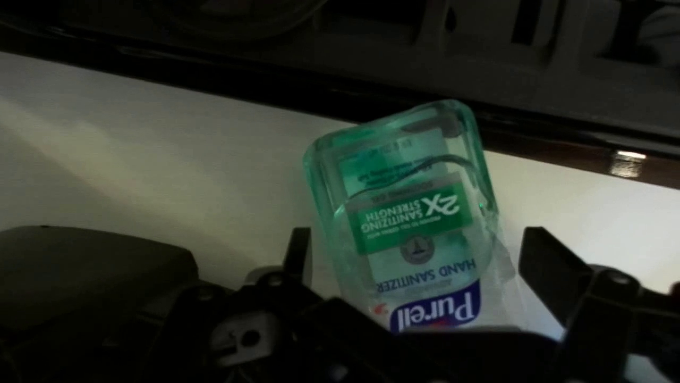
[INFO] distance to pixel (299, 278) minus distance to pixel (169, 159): -3.1 inches
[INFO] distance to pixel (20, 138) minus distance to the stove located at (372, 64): 2.1 inches
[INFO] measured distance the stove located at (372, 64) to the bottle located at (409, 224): 2.6 inches
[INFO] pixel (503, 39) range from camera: 6.1 inches
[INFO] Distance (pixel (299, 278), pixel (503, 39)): 4.8 inches
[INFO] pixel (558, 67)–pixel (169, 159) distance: 7.2 inches
